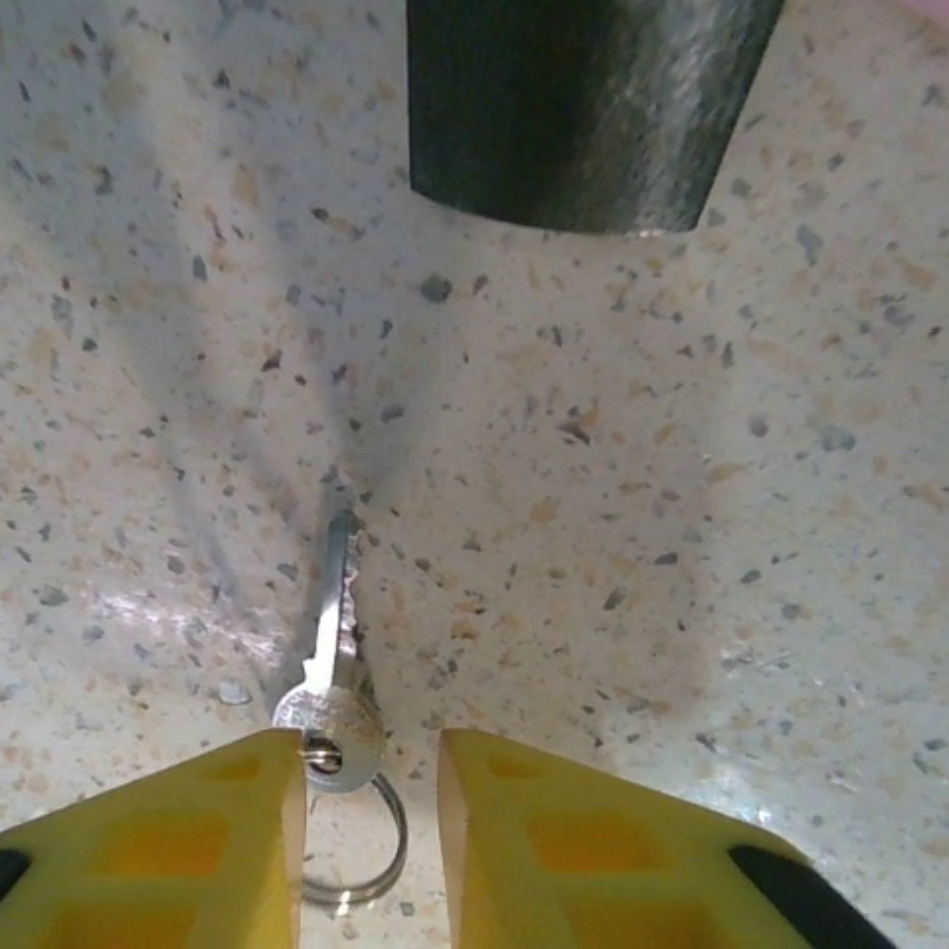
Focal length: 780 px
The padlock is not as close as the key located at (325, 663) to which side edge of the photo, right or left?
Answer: Left
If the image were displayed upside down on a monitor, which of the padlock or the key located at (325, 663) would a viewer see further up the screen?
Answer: The key
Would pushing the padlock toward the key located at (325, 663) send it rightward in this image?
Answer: No
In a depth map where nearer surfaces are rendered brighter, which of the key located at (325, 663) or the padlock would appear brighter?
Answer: The padlock
